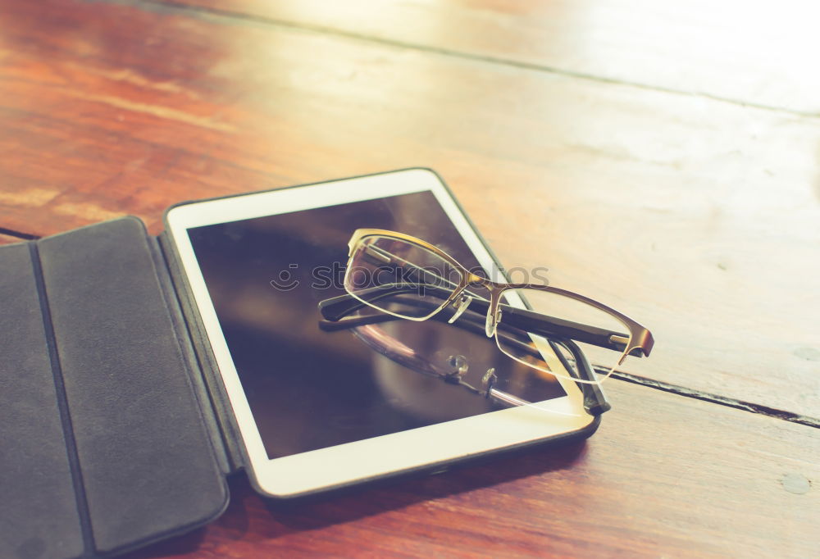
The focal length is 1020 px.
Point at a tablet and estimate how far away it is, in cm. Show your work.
Location: (340, 372)
Opposite edges: (179, 205), (481, 454)
Size in the image = √((481 - 179)² + (454 - 205)²) = 391 px
True size ≈ 16.4 cm
Distance = focal length × true size / size in the image = 1020 × 16.4 / 391 = 42.8 cm
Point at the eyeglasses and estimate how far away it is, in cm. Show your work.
Location: (502, 307)
Opposite edges: (347, 265), (647, 354)
Size in the image = √((647 - 347)² + (354 - 265)²) = 313 px
True size ≈ 13.9 cm
Distance = focal length × true size / size in the image = 1020 × 13.9 / 313 = 45.3 cm
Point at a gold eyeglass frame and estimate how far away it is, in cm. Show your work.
Location: (494, 288)
Opposite edges: (349, 251), (652, 347)
Size in the image = √((652 - 349)² + (347 - 251)²) = 318 px
True size ≈ 13.8 cm
Distance = focal length × true size / size in the image = 1020 × 13.8 / 318 = 44.3 cm
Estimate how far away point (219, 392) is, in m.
0.409
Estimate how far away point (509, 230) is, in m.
0.516
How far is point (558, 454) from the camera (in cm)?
41.9
